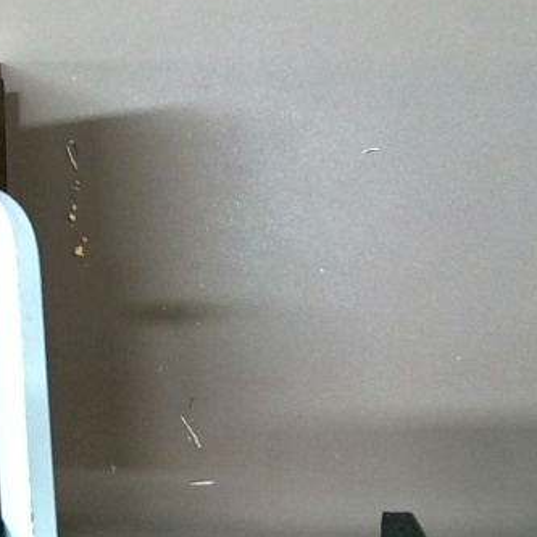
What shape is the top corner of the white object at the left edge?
It is rounded.

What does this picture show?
A plain grey-brown surface with small bits of debris scattered on it, part of a white object with a pale blue-grey rim at the left edge, and a small dark object at the bottom edge.

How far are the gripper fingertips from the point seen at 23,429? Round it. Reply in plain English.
2 inches away.

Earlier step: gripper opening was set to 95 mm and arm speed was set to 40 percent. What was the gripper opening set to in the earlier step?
95 mm

